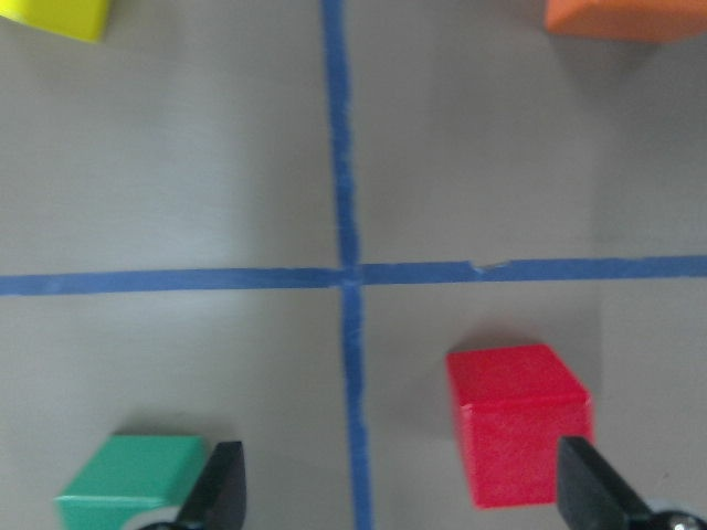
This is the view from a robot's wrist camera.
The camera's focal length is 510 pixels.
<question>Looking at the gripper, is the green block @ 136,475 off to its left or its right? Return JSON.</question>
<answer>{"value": "left"}</answer>
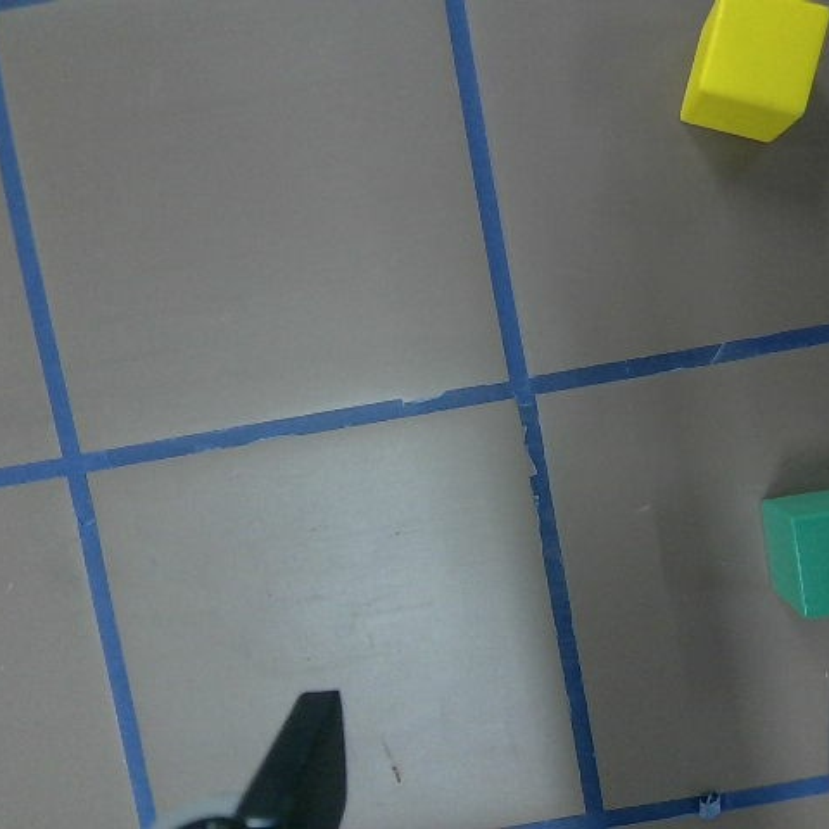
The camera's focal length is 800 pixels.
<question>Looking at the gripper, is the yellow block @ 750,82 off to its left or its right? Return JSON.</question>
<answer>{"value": "right"}</answer>
